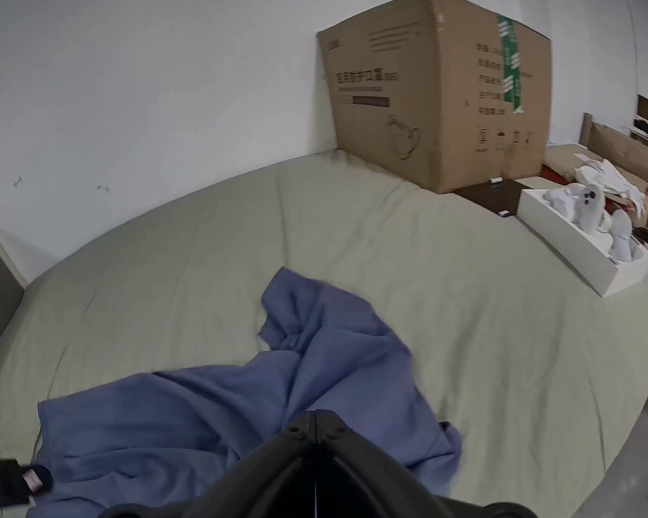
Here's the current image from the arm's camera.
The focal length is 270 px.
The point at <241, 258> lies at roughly 459 mm from the camera.
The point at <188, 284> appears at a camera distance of 424 mm.
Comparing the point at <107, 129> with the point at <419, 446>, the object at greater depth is the point at <107, 129>.
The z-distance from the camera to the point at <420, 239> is 441 mm.
